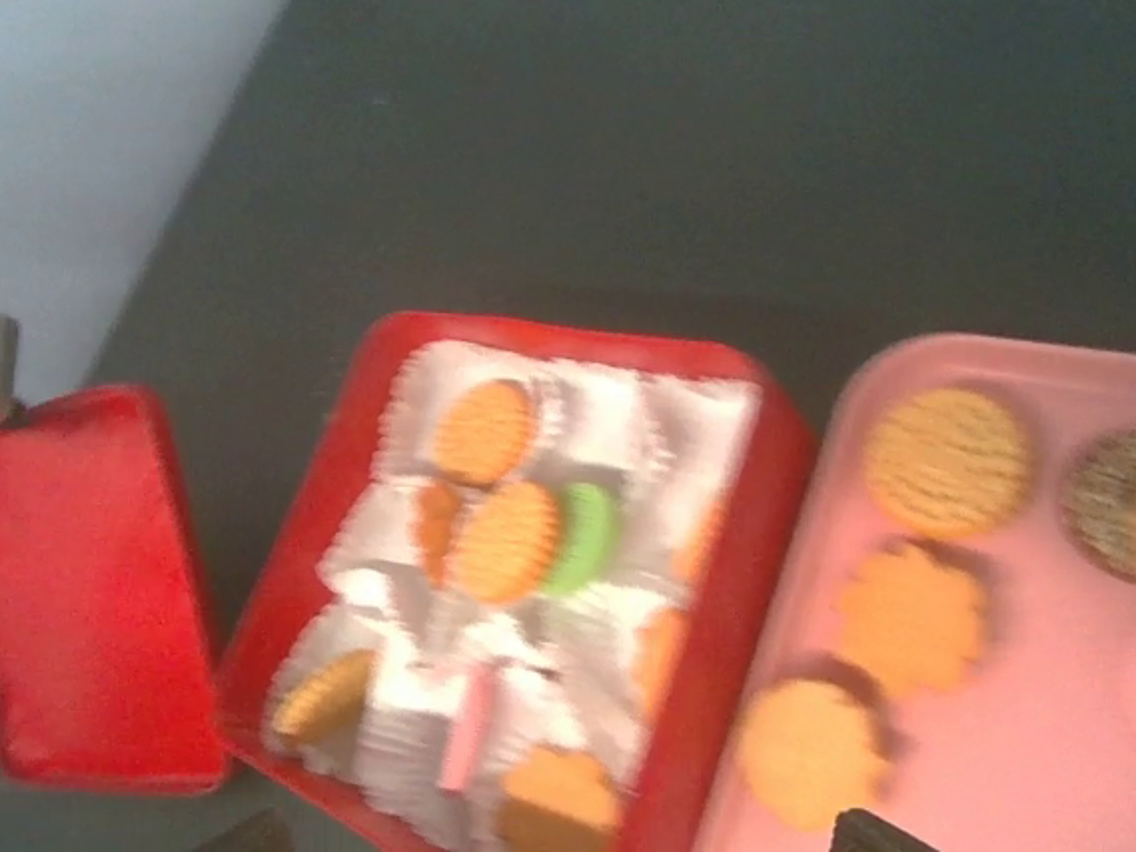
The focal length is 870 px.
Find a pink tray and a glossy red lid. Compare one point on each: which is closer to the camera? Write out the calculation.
Pink tray: pixel (1031, 773), depth ≈ 22.9 cm
Glossy red lid: pixel (60, 501), depth ≈ 39.5 cm
Comparison: 22.9 < 39.5
Closer to the camera: pink tray
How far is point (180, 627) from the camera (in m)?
0.373
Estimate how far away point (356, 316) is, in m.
0.475
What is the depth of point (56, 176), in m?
0.656
